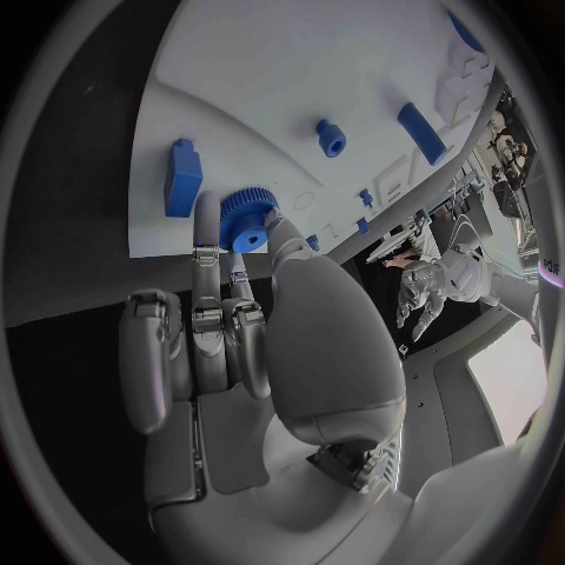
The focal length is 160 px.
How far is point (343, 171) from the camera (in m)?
0.125
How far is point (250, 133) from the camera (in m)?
0.073
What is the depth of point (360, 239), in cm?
45.3
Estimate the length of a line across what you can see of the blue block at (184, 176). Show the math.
True size ≈ 3.2 cm
Endpoints: (178, 217), (190, 140)
Apparent size = √((190 - 178)² + (217 - 140)²) = 78 px
